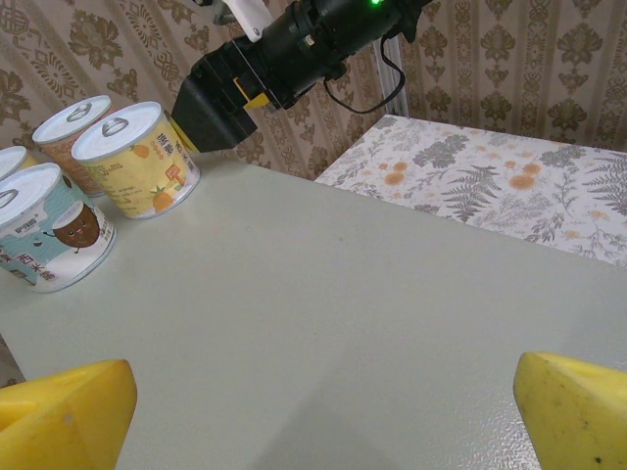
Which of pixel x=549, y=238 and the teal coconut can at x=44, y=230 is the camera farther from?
Pixel x=549, y=238.
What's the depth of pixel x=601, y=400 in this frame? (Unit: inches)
2.6 in.
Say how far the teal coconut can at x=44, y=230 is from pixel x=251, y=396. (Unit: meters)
0.186 m.
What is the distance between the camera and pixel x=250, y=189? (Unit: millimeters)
293 mm.
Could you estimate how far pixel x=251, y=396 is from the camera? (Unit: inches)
6.9 in.
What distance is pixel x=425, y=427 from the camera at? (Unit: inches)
5.7 in.
